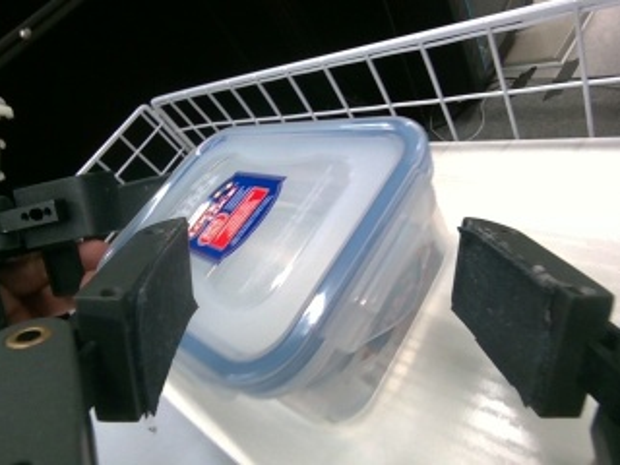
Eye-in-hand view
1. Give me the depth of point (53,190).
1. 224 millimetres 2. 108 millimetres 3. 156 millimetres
3
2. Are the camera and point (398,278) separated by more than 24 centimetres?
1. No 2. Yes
1
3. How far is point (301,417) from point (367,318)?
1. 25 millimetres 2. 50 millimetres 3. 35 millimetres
2
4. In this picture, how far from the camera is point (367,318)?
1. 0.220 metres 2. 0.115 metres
2
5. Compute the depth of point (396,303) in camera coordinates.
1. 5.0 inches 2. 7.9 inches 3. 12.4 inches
1
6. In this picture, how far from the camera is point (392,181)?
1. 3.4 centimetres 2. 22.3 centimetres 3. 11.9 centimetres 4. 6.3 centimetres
3
